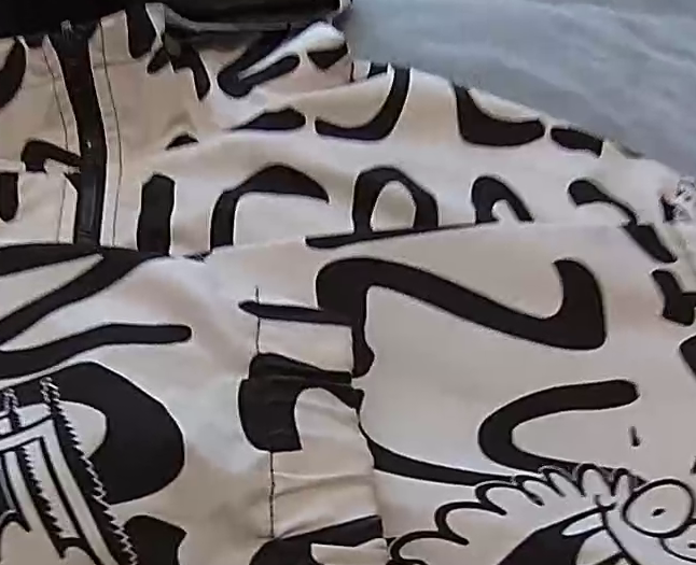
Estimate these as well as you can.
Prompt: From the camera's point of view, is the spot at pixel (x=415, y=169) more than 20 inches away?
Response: No.

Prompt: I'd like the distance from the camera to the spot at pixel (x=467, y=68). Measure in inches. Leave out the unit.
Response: 14.0

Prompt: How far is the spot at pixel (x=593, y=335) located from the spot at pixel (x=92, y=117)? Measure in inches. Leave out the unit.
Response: 9.2

